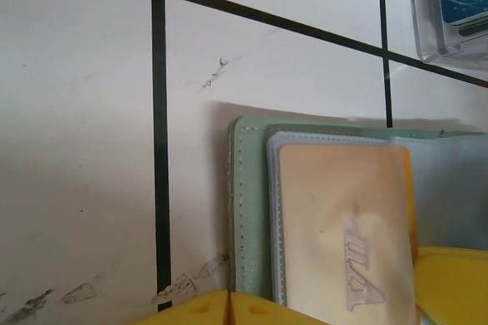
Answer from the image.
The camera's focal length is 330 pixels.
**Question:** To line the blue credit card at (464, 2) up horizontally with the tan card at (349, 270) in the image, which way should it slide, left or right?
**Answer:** left

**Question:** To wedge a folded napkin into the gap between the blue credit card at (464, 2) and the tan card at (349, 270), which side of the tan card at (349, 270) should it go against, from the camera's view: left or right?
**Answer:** right

